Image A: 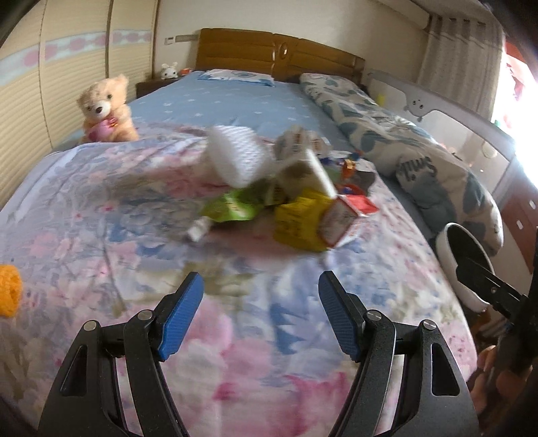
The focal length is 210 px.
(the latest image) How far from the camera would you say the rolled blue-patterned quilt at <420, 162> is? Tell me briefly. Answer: Somewhere near 42.4 centimeters.
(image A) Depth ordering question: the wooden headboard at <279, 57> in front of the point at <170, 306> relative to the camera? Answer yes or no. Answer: No
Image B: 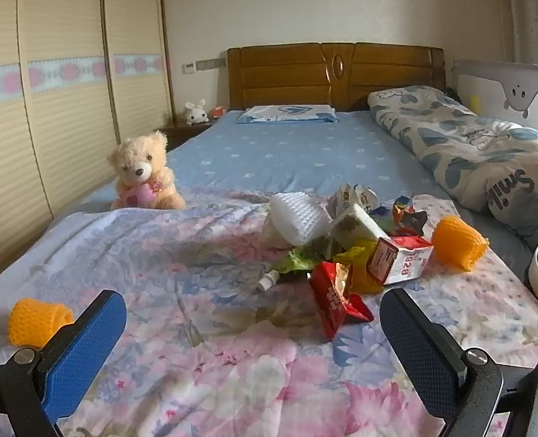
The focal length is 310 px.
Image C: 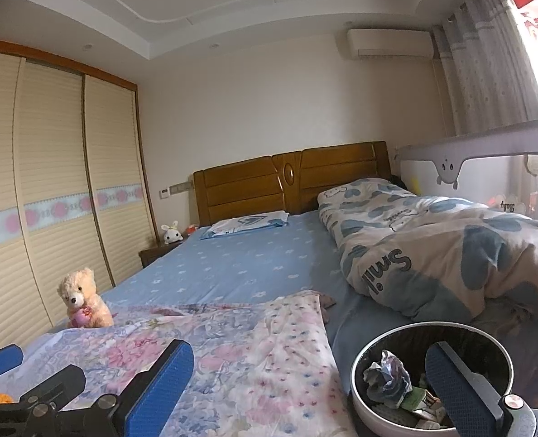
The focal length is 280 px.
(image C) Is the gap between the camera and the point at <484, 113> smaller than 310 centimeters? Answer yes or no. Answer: Yes
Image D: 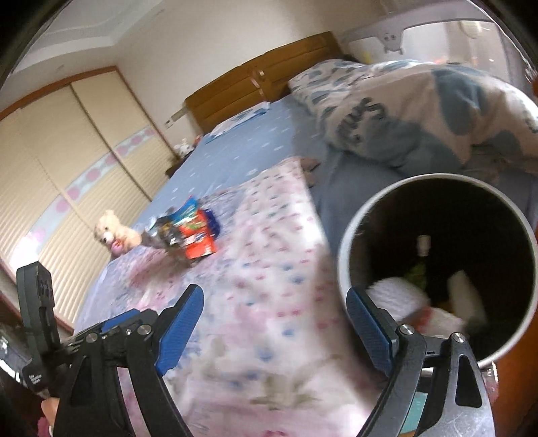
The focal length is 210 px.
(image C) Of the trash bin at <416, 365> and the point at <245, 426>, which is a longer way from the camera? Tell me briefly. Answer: The more distant is the trash bin at <416, 365>.
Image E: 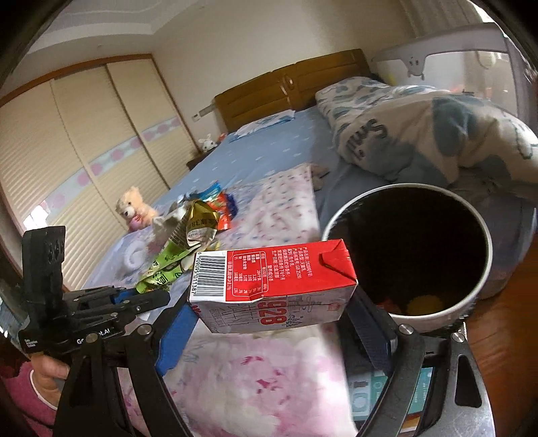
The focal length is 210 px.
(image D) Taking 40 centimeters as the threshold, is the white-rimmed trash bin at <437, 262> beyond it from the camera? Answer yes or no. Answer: No
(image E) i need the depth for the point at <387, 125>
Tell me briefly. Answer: 34.8 centimeters from the camera.
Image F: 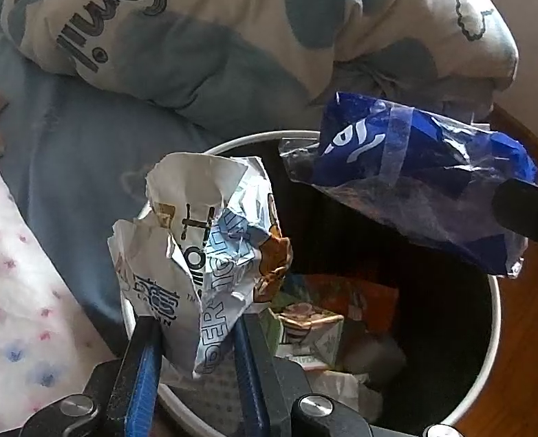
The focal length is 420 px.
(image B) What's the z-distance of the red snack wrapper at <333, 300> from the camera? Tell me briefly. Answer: Close to 29.0 centimeters.
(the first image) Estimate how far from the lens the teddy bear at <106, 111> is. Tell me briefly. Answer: 33.1 centimeters or so.
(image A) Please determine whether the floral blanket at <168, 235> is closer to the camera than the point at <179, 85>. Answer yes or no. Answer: Yes
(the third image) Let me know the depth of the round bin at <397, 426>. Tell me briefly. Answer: Maybe 17.9 centimeters.
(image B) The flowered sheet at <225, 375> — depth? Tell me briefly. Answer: About 26.0 centimeters.
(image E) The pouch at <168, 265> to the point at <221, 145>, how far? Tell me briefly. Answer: It comes to 198.8 centimeters.
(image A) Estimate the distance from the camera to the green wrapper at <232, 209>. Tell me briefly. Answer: It's 21.0 centimeters away.
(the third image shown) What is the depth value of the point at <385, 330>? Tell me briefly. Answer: That's 48.4 centimeters.
